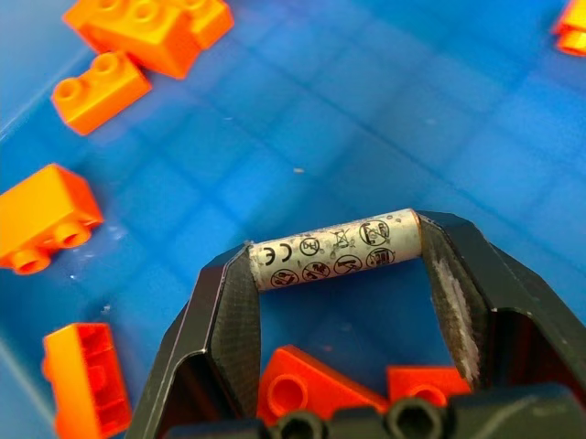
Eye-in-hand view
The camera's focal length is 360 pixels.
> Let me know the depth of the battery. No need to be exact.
I'd say 10 centimeters.
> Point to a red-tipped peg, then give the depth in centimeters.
I can't find the red-tipped peg in this picture.
